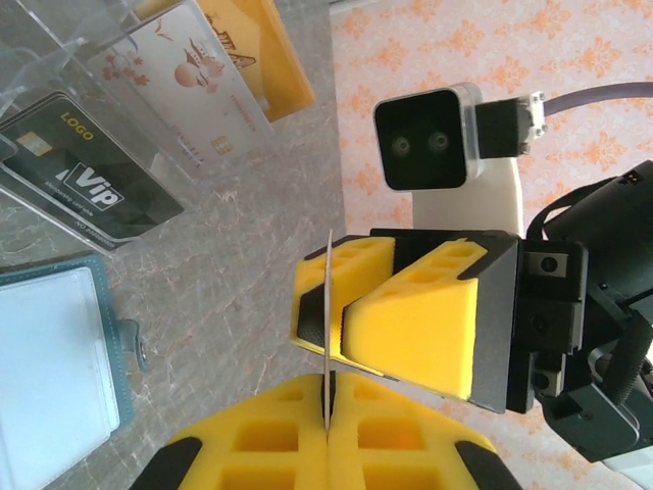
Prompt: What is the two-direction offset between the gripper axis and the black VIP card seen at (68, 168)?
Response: Left 122 mm and up 23 mm

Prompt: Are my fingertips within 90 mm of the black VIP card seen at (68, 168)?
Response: No

